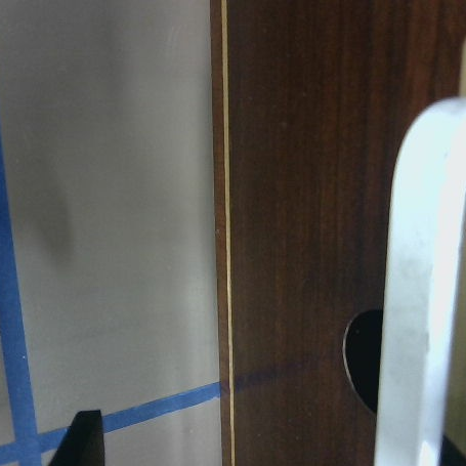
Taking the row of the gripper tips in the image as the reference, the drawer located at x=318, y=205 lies above it.
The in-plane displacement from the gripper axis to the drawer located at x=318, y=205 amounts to 0.028 m right and 0.071 m up.
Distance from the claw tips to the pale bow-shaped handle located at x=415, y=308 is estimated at 0.081 m.
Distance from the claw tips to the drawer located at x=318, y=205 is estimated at 0.080 m.
